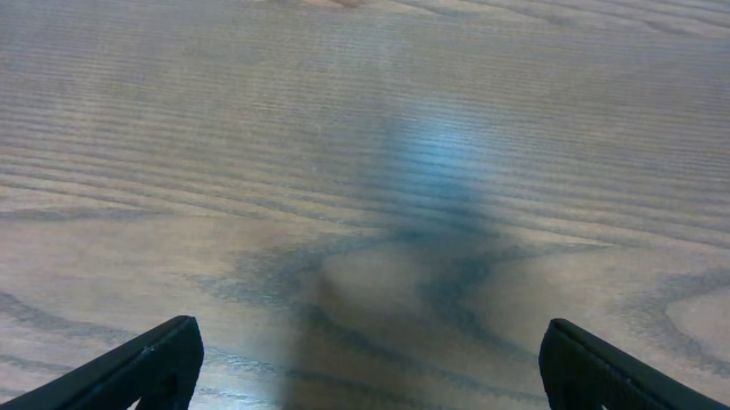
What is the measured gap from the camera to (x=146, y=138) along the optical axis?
22.8cm

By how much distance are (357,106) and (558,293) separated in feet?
0.533

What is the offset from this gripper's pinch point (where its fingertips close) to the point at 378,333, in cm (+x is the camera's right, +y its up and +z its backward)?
(0.6, -3.0, -9.0)

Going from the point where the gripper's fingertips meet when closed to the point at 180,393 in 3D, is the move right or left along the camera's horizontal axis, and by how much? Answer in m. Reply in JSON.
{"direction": "left", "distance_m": 0.043}

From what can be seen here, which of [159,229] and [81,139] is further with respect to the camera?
[81,139]

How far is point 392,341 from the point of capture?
184 mm

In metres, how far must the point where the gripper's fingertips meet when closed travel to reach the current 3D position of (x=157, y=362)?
0.047

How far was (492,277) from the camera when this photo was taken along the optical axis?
0.199 meters

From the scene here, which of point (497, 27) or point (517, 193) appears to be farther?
point (497, 27)

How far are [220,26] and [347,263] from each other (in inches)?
7.94

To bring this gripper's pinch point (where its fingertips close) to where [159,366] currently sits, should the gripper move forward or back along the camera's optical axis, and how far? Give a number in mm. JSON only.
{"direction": "back", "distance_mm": 17}

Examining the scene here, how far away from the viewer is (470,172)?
0.225 metres

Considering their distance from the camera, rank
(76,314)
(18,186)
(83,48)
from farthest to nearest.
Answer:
1. (83,48)
2. (18,186)
3. (76,314)

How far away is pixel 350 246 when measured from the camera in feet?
0.667

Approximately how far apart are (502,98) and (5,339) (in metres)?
0.309

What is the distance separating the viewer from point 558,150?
233 millimetres

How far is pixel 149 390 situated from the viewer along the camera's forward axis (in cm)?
7.7

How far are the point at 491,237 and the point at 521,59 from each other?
0.466 feet

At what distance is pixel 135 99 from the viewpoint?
0.789 feet

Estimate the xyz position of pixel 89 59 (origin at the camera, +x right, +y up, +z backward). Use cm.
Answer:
(-19.3, 10.1, -25.3)

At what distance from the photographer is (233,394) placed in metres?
0.172

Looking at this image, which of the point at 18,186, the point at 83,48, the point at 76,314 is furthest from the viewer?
the point at 83,48

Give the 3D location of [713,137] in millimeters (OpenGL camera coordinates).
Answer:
(228, 45, -242)

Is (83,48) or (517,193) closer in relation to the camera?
(517,193)

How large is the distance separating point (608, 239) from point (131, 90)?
31.1 cm

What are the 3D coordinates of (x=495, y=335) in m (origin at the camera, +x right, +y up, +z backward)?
(0.064, -0.066, -0.187)

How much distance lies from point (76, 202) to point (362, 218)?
163 millimetres
